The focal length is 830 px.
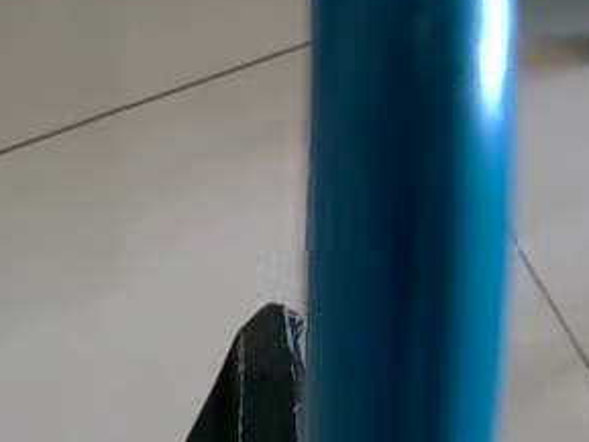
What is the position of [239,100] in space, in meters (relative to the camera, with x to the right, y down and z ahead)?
(-0.060, -0.129, 0.892)

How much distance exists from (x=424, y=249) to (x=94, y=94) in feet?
2.787

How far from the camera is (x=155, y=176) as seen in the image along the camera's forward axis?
0.844 m

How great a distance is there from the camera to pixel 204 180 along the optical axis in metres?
0.854

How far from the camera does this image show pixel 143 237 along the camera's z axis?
82.1 cm

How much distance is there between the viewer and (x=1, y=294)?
0.778m

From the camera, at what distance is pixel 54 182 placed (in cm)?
82.2

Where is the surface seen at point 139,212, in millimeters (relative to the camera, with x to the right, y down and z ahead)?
(-156, -8, 829)

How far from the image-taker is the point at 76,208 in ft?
2.680

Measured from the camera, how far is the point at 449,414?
52mm

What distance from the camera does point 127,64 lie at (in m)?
0.878

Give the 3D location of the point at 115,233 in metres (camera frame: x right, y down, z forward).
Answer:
(-0.178, 0.012, 0.817)

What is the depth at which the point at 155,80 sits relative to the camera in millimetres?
879
